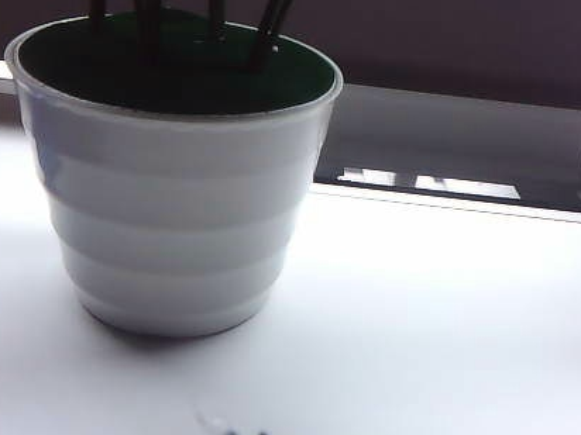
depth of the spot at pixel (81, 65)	32.7 cm.
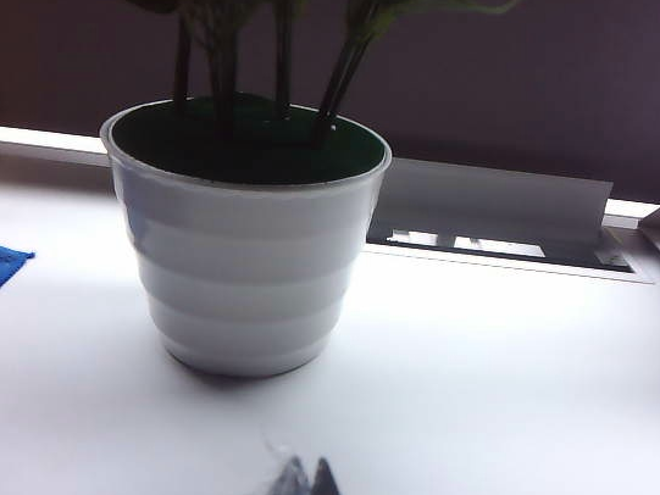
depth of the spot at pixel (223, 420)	31.2 cm.
